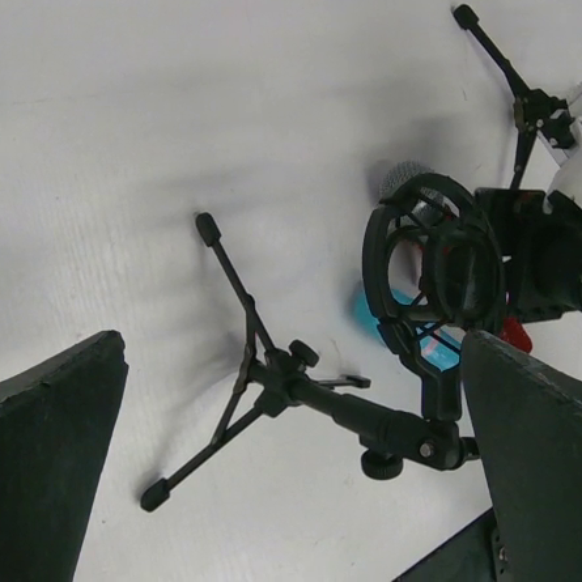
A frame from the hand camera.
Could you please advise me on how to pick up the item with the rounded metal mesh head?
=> Grip its body, not the mesh.
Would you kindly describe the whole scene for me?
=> A black tripod stand with a round holder rests on a pale, light-coloured surface, with part of another black stand at the upper right. Near the holder are a grey mesh-headed object, something bright blue and something red. Dark gripper fingers come in from the left and right edges.
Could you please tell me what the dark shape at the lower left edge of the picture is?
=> A gripper finger
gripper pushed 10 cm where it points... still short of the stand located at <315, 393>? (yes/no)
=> no
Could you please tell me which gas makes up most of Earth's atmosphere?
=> Nitrogen
